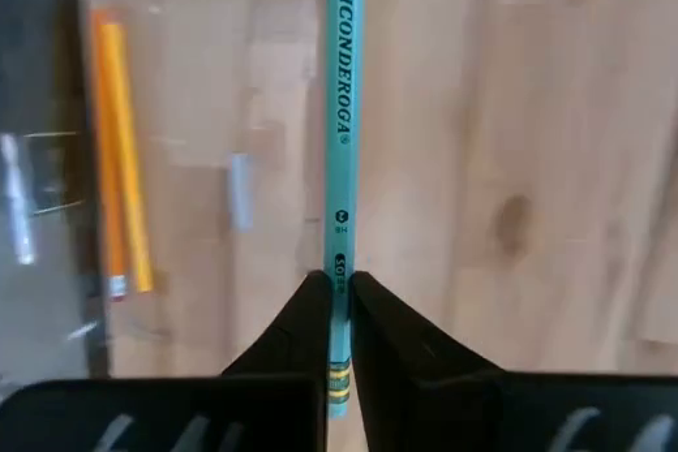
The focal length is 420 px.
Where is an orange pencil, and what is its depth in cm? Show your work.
Location: (107, 156)
Edges: (97, 9), (117, 299)
Apparent size = √((117 − 97)² + (299 − 9)²) = 291 px
Actual size ≈ 18.4 cm
Distance from the camera = focal length × actual size / apparent size = 420 × 18.4 / 291 = 26.6 cm
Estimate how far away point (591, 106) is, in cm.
20.6
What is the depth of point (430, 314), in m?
0.249
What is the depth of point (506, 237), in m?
0.229
